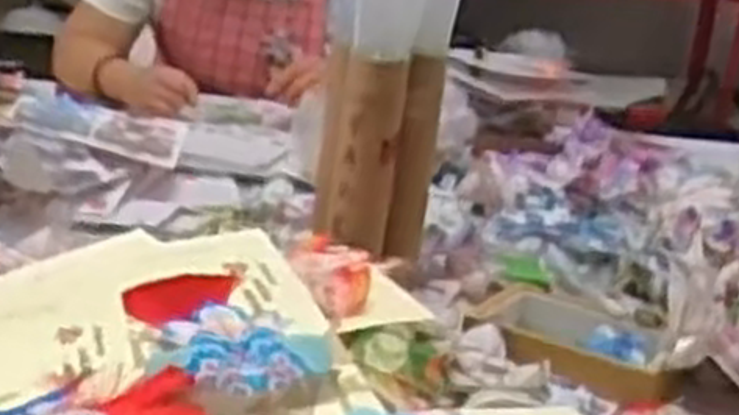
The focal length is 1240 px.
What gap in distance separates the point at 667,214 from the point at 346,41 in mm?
466

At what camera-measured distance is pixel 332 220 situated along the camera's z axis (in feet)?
3.990

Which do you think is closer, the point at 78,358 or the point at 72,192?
the point at 78,358

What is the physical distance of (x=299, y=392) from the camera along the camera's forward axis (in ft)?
2.854

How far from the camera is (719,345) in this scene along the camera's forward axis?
114.9 centimetres

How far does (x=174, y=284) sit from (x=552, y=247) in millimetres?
502

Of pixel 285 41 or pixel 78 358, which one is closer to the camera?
pixel 78 358

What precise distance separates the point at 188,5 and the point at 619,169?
2.552 feet

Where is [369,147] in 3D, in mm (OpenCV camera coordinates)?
(0, -57, 1188)

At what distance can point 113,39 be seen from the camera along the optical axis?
2.049 metres

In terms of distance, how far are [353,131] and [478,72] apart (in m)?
0.656

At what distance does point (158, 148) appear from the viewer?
4.745 feet

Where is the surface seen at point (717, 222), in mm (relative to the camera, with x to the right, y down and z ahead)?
(380, 17, 1381)

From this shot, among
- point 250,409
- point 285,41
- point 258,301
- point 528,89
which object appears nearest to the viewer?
point 250,409

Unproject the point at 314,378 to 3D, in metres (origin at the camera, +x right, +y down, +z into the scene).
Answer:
(-0.039, 0.123, 0.886)

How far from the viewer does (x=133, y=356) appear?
35.42 inches

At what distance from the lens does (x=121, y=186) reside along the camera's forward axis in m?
1.364

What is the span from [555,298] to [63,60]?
1130 mm

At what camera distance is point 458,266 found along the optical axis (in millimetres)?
1291

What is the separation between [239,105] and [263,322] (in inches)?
38.96

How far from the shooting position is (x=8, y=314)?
98.4cm

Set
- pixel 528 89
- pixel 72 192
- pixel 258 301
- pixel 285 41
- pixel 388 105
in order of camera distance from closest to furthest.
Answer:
pixel 258 301 → pixel 388 105 → pixel 72 192 → pixel 528 89 → pixel 285 41

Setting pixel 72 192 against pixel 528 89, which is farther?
pixel 528 89
